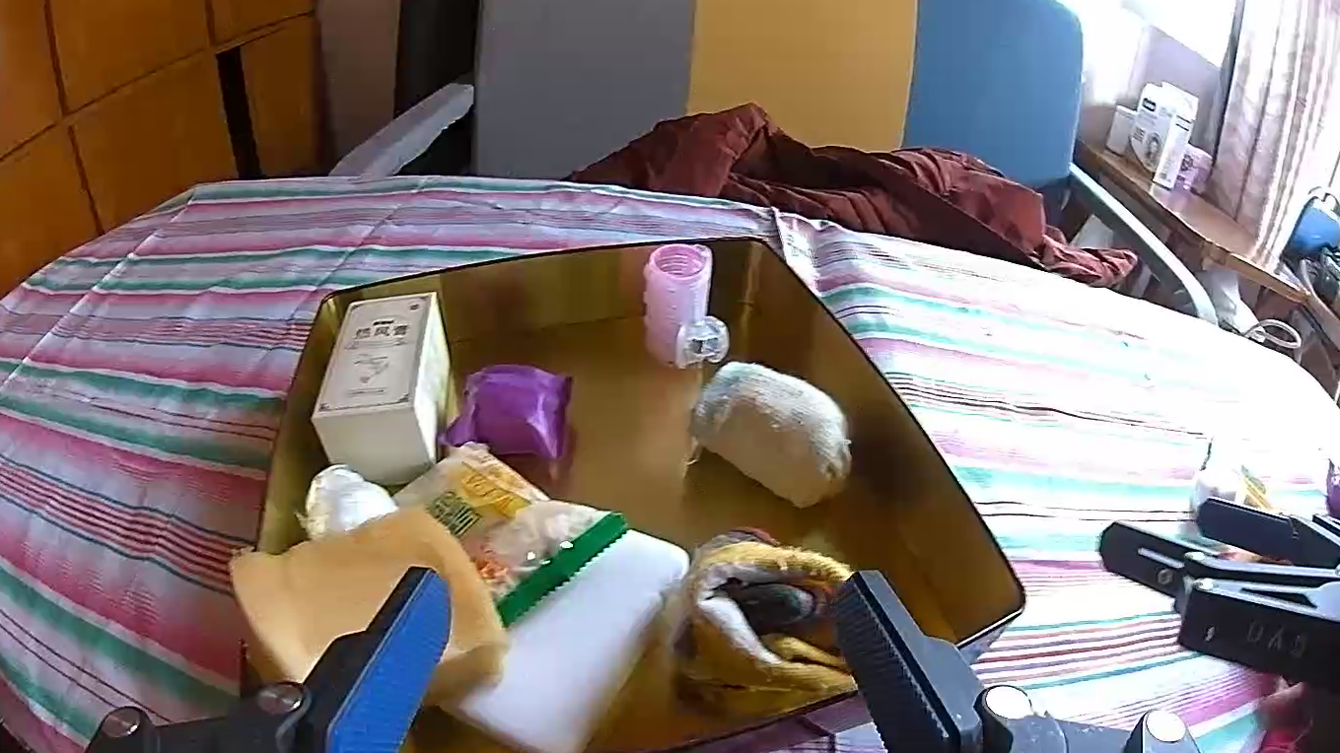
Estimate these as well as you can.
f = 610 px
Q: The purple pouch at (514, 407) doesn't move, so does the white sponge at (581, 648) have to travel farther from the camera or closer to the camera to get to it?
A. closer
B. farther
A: B. farther
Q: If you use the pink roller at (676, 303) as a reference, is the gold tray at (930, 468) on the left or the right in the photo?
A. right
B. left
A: A. right
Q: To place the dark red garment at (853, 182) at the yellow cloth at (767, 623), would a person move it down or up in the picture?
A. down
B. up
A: A. down
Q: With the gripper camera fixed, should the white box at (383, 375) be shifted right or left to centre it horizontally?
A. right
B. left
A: A. right
